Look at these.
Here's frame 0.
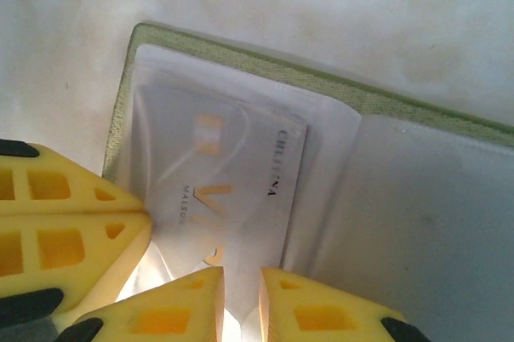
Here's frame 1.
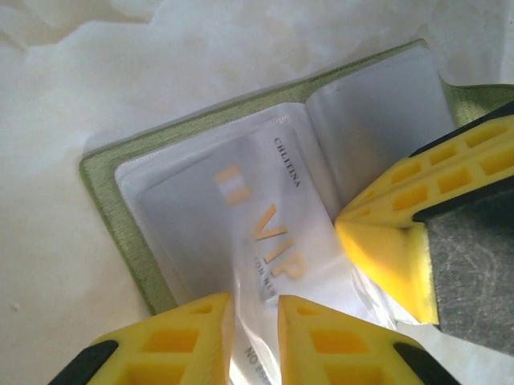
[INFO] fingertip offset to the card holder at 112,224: left: 0.040m, up: 0.026m, forward: 0.006m
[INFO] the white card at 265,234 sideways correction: right: 0.004m
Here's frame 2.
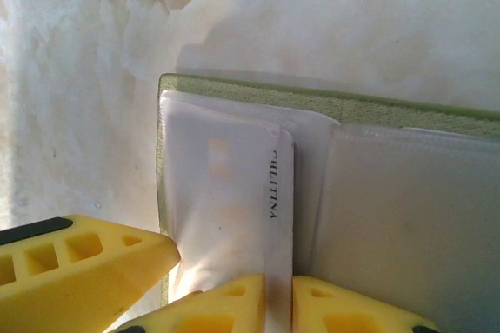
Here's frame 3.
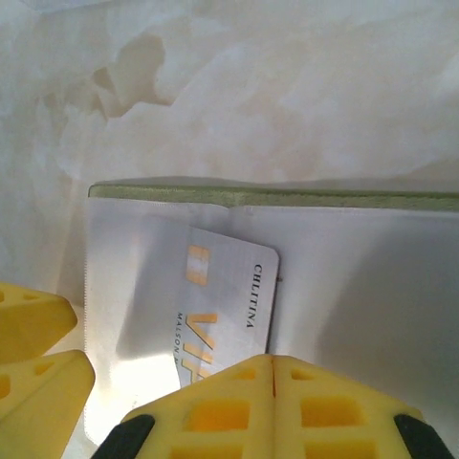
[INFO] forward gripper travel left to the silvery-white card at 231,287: 0.024m
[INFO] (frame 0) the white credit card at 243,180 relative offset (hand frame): left: 0.000m, up: 0.025m, forward: 0.014m
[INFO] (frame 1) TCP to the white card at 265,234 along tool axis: 0.019m
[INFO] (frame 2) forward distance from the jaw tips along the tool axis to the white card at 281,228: 0.007m
